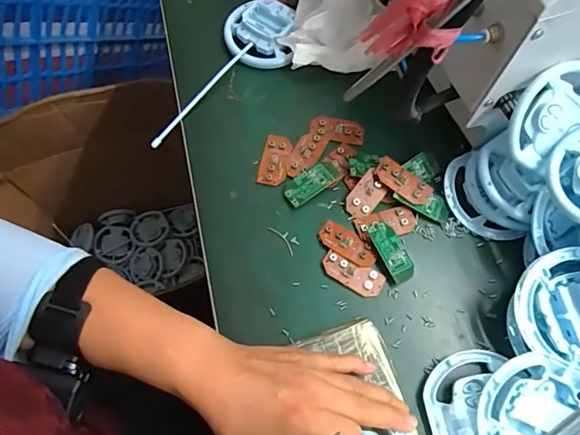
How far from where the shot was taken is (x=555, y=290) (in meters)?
0.39

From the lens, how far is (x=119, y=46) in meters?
0.86

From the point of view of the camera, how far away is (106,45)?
2.719 ft

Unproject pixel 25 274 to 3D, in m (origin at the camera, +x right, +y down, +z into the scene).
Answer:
(-0.189, 0.041, 0.317)

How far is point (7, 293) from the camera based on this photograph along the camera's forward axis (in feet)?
1.01

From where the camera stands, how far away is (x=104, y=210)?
1.11 metres

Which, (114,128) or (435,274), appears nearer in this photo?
(435,274)

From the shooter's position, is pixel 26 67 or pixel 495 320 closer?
pixel 495 320

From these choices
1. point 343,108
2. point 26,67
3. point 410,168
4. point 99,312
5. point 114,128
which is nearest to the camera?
point 99,312

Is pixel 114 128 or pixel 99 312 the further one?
pixel 114 128

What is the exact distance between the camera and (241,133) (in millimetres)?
496

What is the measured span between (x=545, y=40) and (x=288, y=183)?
256 mm

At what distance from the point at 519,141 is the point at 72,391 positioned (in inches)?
16.29

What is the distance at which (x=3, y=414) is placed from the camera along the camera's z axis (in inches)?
8.69

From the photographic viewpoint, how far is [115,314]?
0.32 meters

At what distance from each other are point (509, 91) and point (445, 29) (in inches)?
7.52

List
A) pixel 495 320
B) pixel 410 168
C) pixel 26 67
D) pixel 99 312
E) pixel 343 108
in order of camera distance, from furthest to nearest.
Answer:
pixel 26 67 > pixel 343 108 > pixel 410 168 > pixel 495 320 > pixel 99 312

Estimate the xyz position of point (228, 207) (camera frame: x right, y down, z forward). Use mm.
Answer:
(-64, -10, 462)

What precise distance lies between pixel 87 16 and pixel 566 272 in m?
0.81

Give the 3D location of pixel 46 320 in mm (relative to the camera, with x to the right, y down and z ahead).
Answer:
(-170, 73, 312)

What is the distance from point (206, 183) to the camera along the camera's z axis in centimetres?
46.6

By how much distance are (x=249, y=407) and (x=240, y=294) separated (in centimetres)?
13.9

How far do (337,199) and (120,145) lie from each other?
60.6 cm
